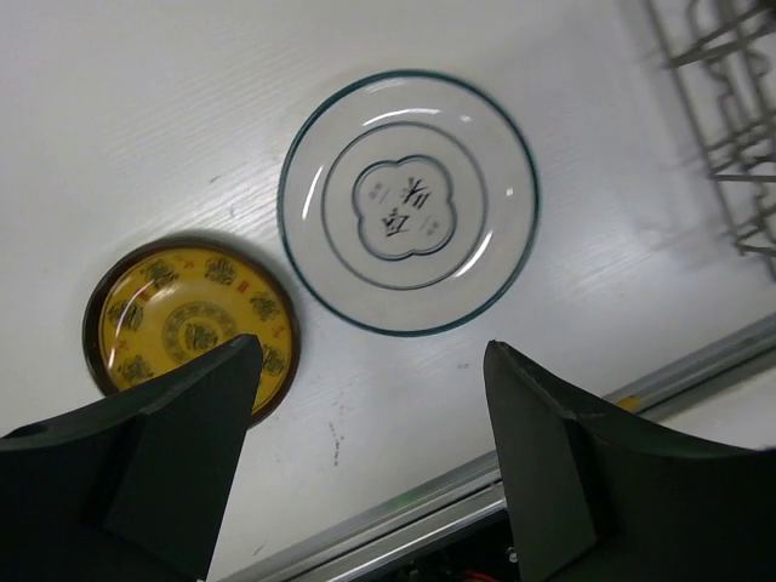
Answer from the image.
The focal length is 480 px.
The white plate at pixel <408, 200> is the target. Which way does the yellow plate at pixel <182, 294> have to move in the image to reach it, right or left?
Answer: right
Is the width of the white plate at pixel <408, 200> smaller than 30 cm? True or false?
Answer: True.
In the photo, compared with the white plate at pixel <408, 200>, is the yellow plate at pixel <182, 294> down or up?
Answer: down
